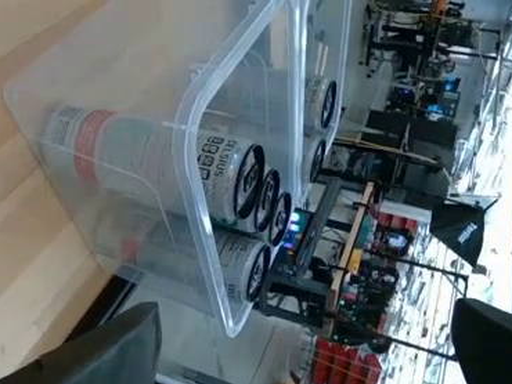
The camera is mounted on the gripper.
**Question:** If the jaws kept going straight ahead, would they pass within 1 in of the can at (278, 227)? Reply YES or NO.
**Answer:** NO

**Question:** At what distance from the camera does the can at (278, 227) appear? Answer in inches. Number only.
**Answer:** 16.3

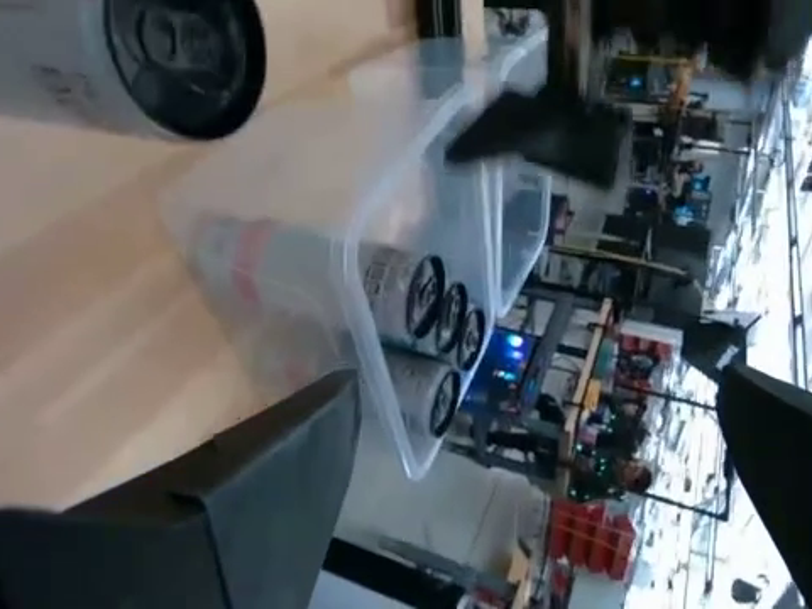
**Question:** At what distance from the camera does the can at (425, 378) appear? Answer in inches. Number only.
**Answer:** 15.5

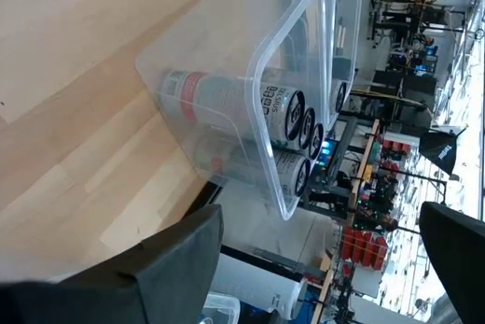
**Question:** At what distance from the camera does the can at (282, 98) appear? Answer in inches. Number only.
**Answer:** 11.6

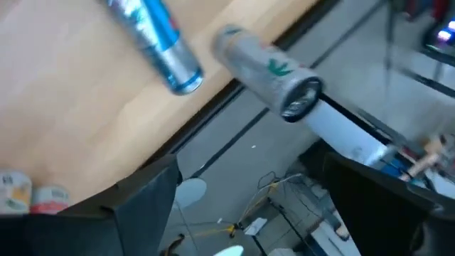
**Question:** At what distance from the camera does the silver can at (285, 84) appear? Answer in inches. Number only.
**Answer:** 8.8

